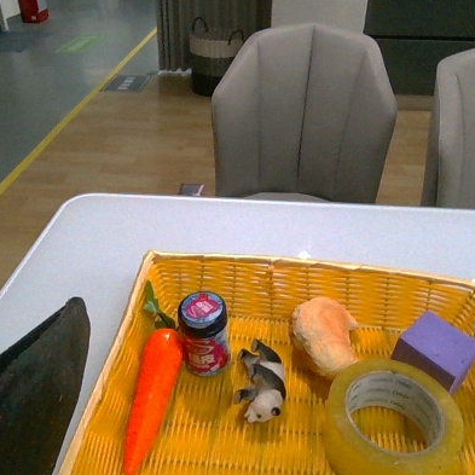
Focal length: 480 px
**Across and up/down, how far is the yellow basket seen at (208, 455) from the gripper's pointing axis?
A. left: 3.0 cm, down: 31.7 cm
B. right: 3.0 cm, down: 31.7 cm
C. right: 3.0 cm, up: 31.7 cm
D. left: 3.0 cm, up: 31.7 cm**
A. left: 3.0 cm, down: 31.7 cm

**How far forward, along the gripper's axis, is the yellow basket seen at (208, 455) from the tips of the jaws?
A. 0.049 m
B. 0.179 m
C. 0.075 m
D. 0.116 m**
B. 0.179 m

